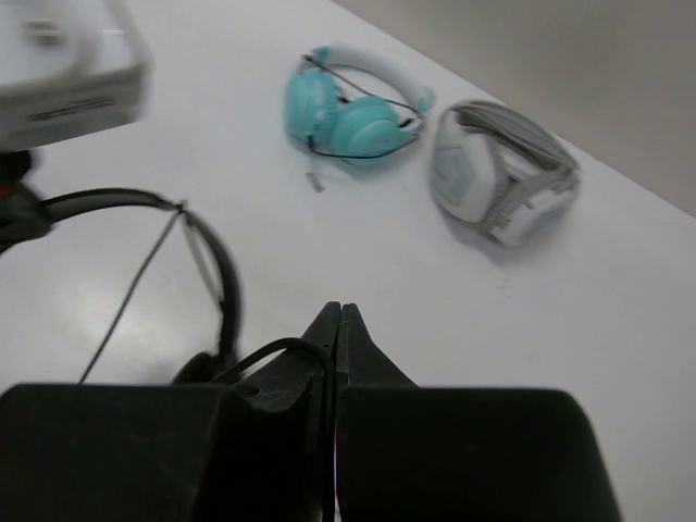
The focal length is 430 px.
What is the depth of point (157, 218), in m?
0.449
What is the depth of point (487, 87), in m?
0.649
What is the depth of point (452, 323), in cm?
47.3
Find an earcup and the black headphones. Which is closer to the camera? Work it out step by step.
Earcup: at (312, 89), depth ≈ 47.6 cm
Black headphones: at (37, 214), depth ≈ 20.2 cm
Comparison: 20.2 < 47.6
Closer: black headphones
